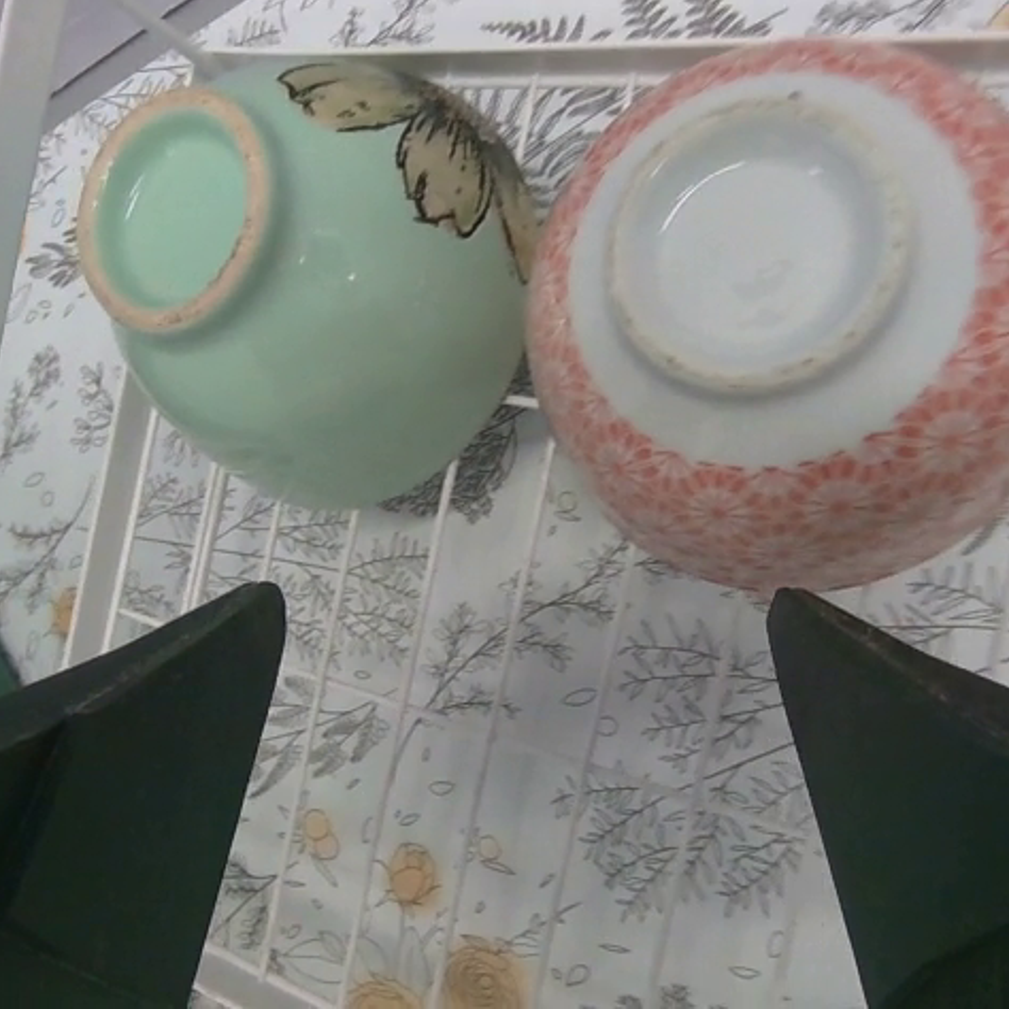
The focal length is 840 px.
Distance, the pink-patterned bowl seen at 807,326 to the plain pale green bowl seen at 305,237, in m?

~0.103 m

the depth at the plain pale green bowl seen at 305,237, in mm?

Looks like 171 mm.

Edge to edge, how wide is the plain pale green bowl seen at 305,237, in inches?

Best guess: 4.1 in.

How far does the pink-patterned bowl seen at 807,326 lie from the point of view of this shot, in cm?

It's roughly 12.9 cm from the lens.

